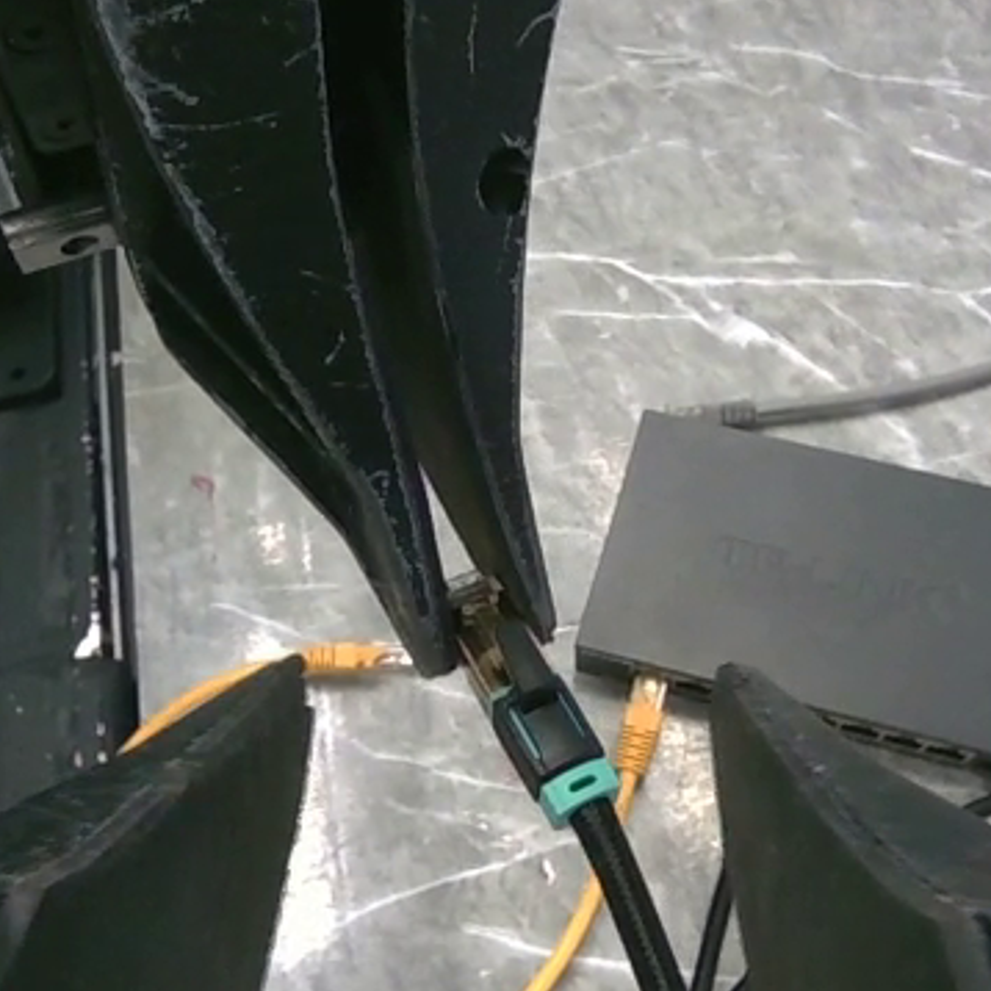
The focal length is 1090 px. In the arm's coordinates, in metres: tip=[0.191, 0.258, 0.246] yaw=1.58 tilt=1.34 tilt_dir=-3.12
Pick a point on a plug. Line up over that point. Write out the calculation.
Plug: at (546, 726)
Going straight down, the gripper lands at: (514, 727)
Gap right in the image ≈ 0.005 m
Gap up in the image ≈ 0.000 m
Image right, in the arm's axes = (cos(yaw), sin(yaw)) = (cos(1.58), sin(1.58)) = (-0.009, 1.000)
Image up, in the arm's axes = (-sin(yaw), cos(yaw)) = (-1.000, -0.009)
Move = gap right × image right + gap up × image up = 0.005 × (-0.009, 1.000) + 0.000 × (-1.000, -0.009) = (0.000, 0.005) m
Target = tip + move = (0.191, 0.258) + (0.000, 0.005) = (0.191, 0.263) m
Length of the move = √(0.000² + 0.005²) = 0.005 m
Already lined up (within 0.02 m)? 0.005 < 0.02, so yes
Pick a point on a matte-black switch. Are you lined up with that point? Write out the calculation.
Matte-black switch: at (829, 574)
Going straight down, the gripper lands at: (514, 727)
Gap right in the image ≈ 0.094 m
Gap up in the image ≈ 0.115 m
Image right, in the arm's axes = (cos(yaw), sin(yaw)) = (cos(1.58), sin(1.58)) = (-0.009, 1.000)
Image up, in the arm's axes = (-sin(yaw), cos(yaw)) = (-1.000, -0.009)
Move = gap right × image right + gap up × image up = 0.094 × (-0.009, 1.000) + 0.115 × (-1.000, -0.009) = (-0.116, 0.093) m
Target = tip + move = (0.191, 0.258) + (-0.116, 0.093) = (0.075, 0.351) m
Length of the move = √((-0.116)² + 0.093²) = 0.149 m
Lined up (within 0.02 m)? 0.149 ≥ 0.02, so no
